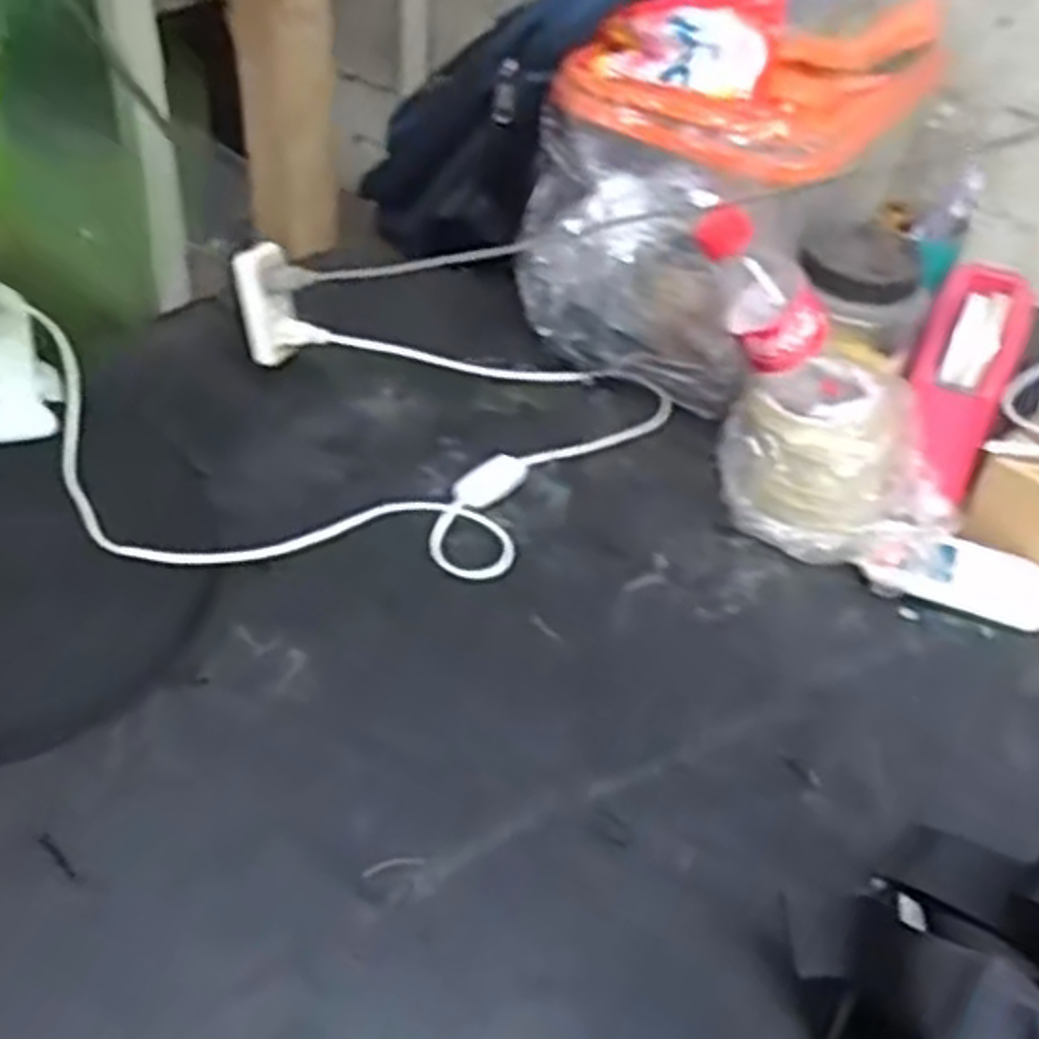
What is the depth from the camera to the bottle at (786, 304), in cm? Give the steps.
Opposite edges: (710, 209), (831, 404)
Real span across the view ≈ 14.1 cm
Apparent span = √((831 − 710)² + (404 − 209)²) = 229 px
Focal length ≈ 1110 px
Distance = focal length × real span / apparent span = 1110 × 14.1 / 229 = 68.3 cm
